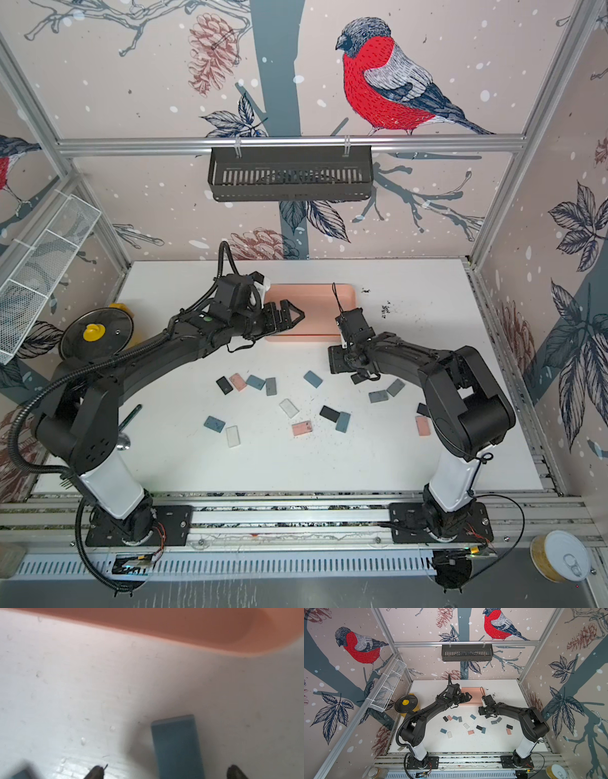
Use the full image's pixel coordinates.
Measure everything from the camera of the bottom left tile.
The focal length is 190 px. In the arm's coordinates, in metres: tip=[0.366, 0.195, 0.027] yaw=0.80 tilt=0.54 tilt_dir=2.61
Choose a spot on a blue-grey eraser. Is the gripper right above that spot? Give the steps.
Blue-grey eraser: pixel (178, 761)
Going straight down, the gripper lands at: (168, 769)
Gap right in the picture ≈ 0.006 m
Gap up in the picture ≈ 0.004 m
Picture right, in the arm's axes = (cos(yaw), sin(yaw)) = (cos(0.80), sin(0.80)) = (0.697, 0.717)
Picture up, in the arm's axes = (-sin(yaw), cos(yaw)) = (-0.717, 0.697)
Move = gap right × picture right + gap up × picture up = 0.006 × (0.697, 0.717) + 0.004 × (-0.717, 0.697) = (0.001, 0.007) m
Target = tip + move = (0.366, 0.195) + (0.001, 0.007) = (0.367, 0.202) m
Length of the move = √(0.001² + 0.007²) = 0.007 m
Lined up (within 0.02 m)? 0.007 < 0.02, so yes
